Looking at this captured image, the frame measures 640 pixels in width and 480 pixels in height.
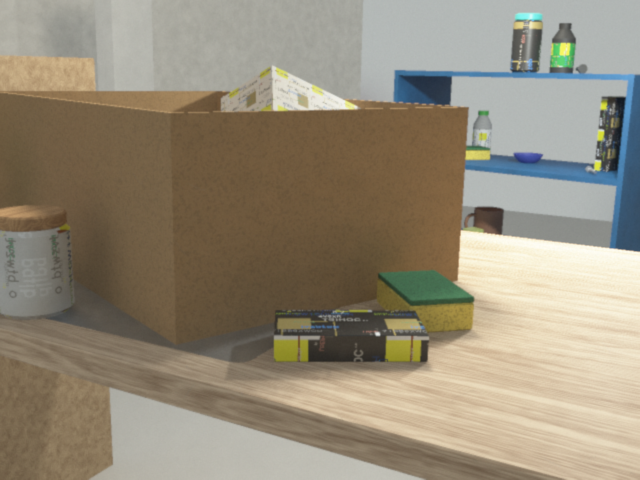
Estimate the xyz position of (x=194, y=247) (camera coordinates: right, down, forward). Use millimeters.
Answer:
(-119, 7, 705)

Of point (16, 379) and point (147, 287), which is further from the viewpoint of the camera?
point (16, 379)

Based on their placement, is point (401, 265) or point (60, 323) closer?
point (60, 323)

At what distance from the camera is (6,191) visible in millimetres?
1114

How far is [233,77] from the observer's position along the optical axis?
16.597 ft

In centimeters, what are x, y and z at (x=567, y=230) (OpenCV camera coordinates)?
(156.1, -6.0, 467.4)

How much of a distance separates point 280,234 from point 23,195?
1.561 feet

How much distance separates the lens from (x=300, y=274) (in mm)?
791

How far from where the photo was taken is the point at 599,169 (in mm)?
1852

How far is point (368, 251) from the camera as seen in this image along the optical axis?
33.31 inches

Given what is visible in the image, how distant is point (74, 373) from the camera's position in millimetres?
703

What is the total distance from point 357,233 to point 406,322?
154mm

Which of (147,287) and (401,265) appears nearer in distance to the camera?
(147,287)

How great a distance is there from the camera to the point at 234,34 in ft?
16.419

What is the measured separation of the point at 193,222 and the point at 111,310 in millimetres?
180

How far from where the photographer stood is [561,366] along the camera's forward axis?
679mm

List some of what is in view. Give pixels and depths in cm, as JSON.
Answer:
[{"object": "jar", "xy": [35, 262], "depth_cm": 75.8}, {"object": "sponge", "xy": [427, 299], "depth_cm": 75.1}]

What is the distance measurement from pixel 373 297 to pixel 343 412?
0.975ft
